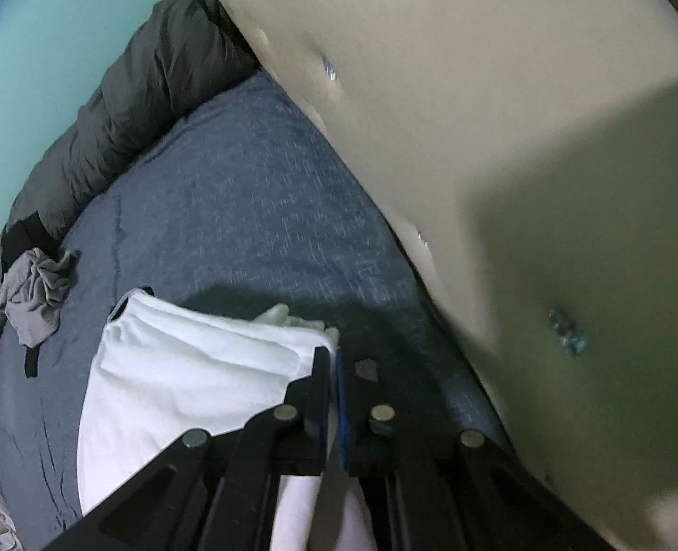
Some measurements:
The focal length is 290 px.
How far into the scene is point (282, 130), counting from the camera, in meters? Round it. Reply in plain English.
The distance between the lens and point (282, 130) is 0.36 m.
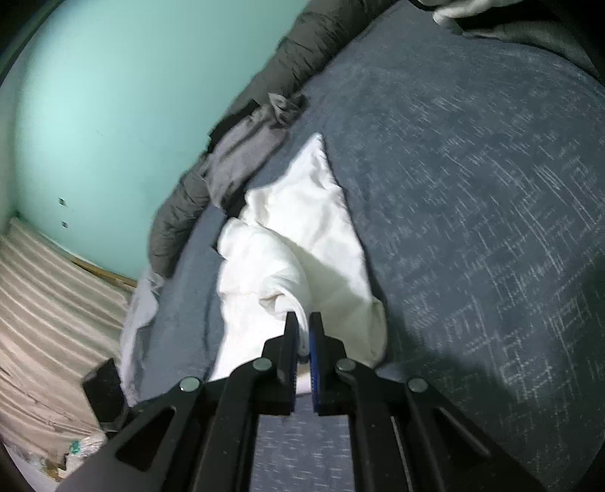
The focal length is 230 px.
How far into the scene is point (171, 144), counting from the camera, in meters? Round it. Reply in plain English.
The distance between the lens and point (171, 144) is 1.03 m.
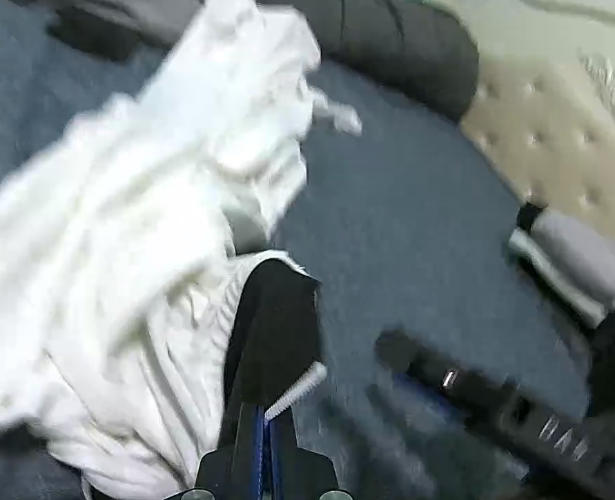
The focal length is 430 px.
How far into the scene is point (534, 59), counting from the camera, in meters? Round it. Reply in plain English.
The distance between the lens and point (534, 59) is 0.90 m.
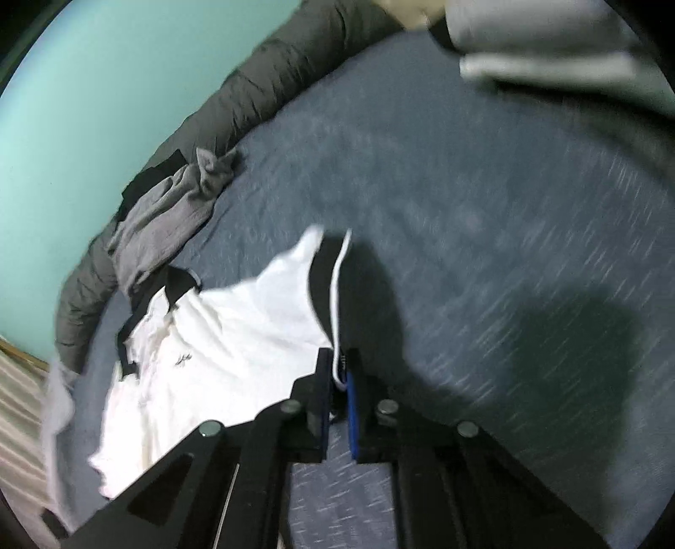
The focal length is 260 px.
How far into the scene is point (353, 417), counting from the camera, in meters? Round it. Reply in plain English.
The distance between the lens and point (353, 417) is 0.08 m.
